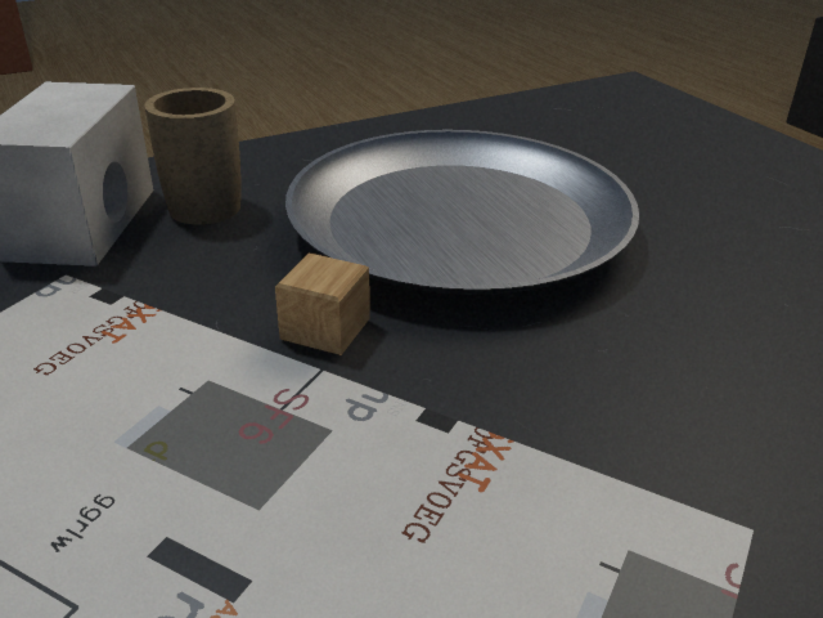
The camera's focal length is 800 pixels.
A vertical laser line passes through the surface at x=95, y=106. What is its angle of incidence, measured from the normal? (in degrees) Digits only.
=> 0
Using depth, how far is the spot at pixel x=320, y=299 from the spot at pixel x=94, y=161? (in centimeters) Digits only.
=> 13.8
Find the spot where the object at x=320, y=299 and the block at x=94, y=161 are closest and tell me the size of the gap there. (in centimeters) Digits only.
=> 10.6
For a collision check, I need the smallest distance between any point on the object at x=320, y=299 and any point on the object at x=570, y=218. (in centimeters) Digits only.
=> 0.8
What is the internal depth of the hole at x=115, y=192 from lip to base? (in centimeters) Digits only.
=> 1.1
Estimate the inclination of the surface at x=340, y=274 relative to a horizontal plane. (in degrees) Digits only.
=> 0
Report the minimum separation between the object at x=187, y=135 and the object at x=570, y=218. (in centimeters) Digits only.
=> 2.7
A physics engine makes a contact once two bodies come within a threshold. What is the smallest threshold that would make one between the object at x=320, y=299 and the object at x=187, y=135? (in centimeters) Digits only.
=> 9.1
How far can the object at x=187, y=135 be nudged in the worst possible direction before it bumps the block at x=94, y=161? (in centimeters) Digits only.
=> 1.2
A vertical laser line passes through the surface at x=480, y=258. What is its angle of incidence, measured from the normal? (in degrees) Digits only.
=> 0
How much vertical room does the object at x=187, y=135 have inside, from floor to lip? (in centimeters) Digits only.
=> 5.4
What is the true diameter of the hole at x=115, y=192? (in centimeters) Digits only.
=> 2.9
